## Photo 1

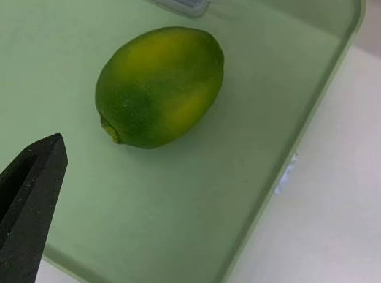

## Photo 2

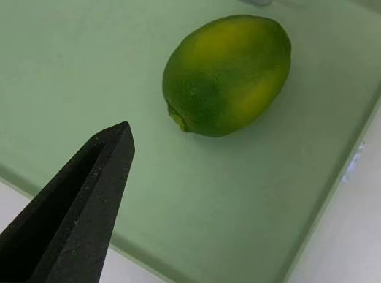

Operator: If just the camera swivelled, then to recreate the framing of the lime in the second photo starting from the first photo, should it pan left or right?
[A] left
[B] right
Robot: A
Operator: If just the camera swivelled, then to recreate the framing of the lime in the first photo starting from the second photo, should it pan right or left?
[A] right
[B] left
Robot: A
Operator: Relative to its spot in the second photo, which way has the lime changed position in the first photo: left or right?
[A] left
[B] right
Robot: A
